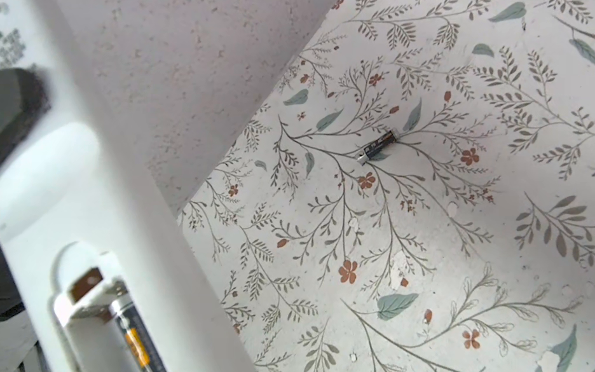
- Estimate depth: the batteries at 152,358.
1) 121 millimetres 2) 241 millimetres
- 1
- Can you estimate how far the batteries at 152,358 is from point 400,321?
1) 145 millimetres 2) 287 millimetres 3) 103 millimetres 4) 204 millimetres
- 4
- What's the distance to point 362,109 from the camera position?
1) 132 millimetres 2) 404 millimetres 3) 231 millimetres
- 2
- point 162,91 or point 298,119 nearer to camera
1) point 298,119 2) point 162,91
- 1
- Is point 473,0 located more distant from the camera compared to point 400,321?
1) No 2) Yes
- 2
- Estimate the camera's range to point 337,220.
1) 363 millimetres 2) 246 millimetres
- 1
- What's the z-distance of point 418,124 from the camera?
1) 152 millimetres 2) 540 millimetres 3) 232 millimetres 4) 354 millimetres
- 4
